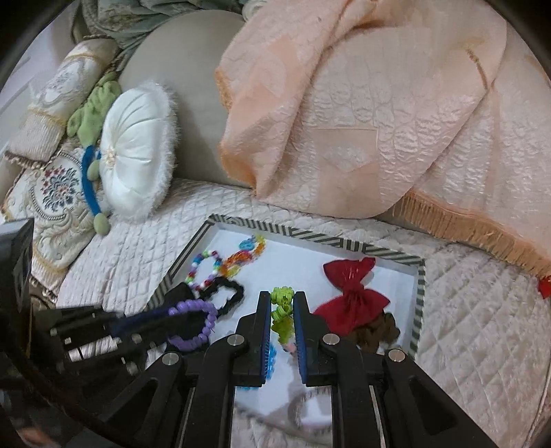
Estimate how far from the lens pixel <132, 158> is. Reply in plain English.
Answer: In camera coordinates, pixel <132, 158> has a depth of 362 millimetres.
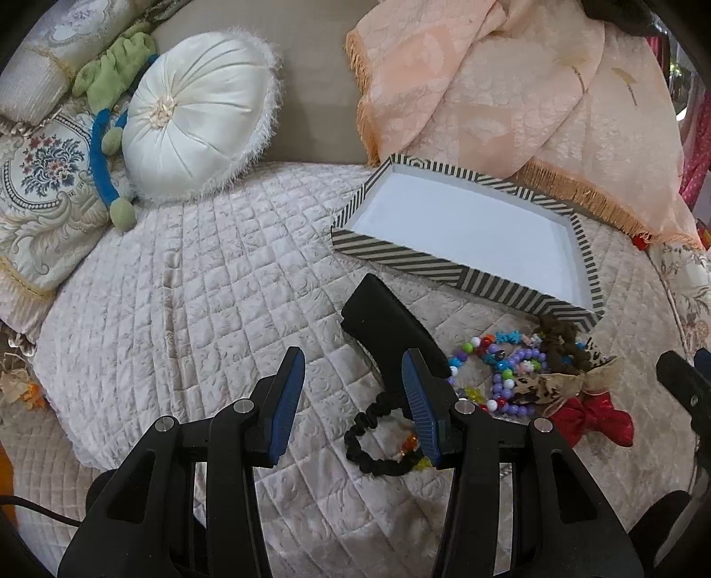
Estimate how far from the lens pixel <444, 363> is. Reply in plain English.
Answer: In camera coordinates, pixel <444, 363> has a depth of 195 millimetres.
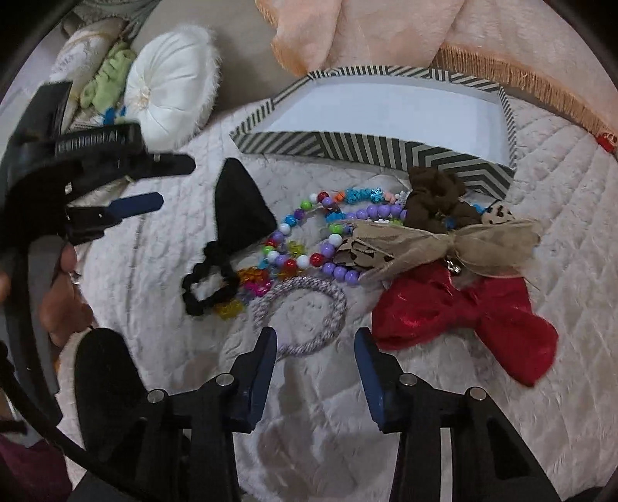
Estimate how far from the lens pixel <116, 259> is. Reply in plain English.
Answer: In camera coordinates, pixel <116, 259> has a depth of 313 millimetres.
